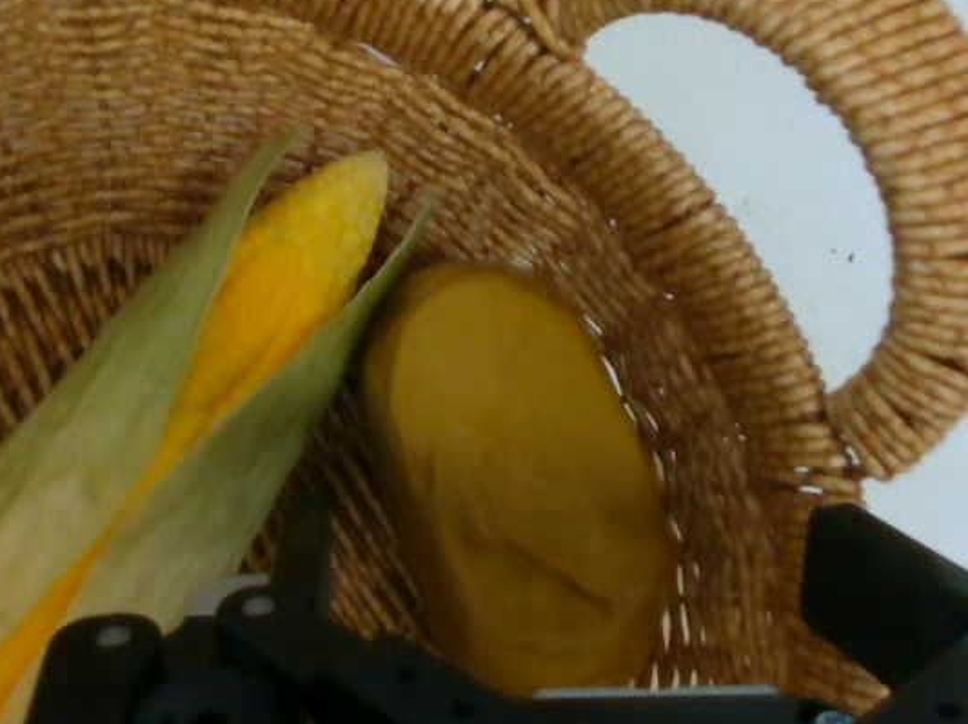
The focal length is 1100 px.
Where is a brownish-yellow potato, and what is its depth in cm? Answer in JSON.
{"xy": [518, 479], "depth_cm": 20.1}
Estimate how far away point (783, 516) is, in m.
0.200
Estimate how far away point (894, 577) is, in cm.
15.5
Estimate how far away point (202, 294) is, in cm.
21.0
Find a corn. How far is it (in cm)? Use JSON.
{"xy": [129, 492], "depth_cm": 19.7}
